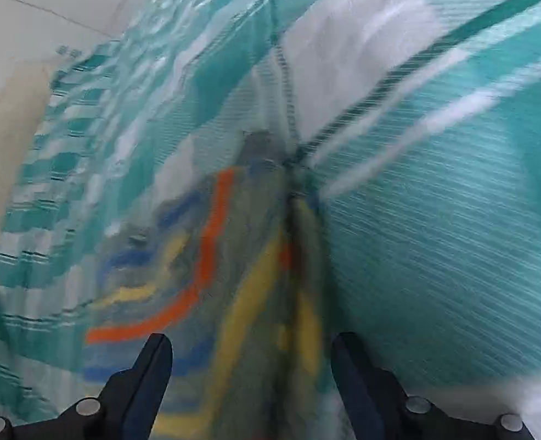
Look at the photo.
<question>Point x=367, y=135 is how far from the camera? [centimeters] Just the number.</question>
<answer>9.4</answer>
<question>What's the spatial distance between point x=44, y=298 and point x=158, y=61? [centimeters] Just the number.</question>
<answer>57.8</answer>
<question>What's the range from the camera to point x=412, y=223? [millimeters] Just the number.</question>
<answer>76</answer>
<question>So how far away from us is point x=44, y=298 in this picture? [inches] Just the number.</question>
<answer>25.3</answer>
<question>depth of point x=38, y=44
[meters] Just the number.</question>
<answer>1.490</answer>
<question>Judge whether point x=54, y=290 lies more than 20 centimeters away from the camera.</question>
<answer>Yes</answer>
